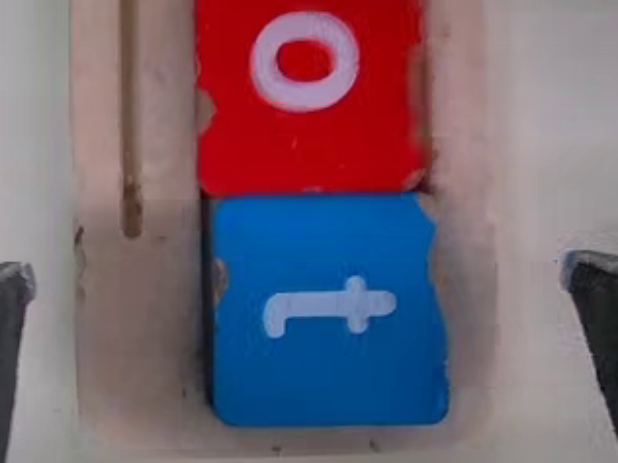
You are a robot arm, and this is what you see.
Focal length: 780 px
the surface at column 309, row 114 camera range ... 10.2 centimeters
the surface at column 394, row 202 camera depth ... 10.1 centimeters
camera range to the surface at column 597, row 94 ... 11.1 centimeters
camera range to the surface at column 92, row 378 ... 10.4 centimeters
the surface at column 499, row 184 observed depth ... 11.1 centimeters
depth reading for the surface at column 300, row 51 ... 10.2 centimeters
